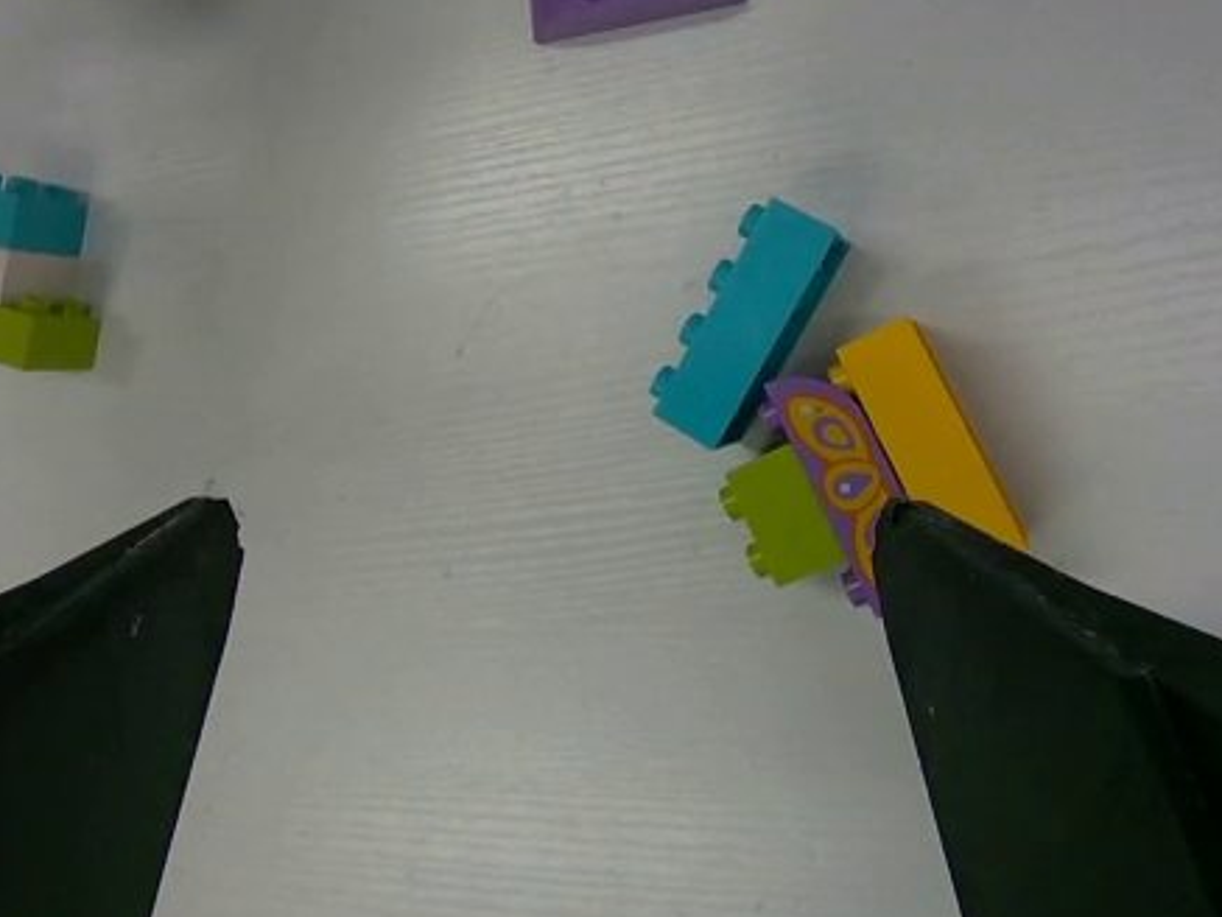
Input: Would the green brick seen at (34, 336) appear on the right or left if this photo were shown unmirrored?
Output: left
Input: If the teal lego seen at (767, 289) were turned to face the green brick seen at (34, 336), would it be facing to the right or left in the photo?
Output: left
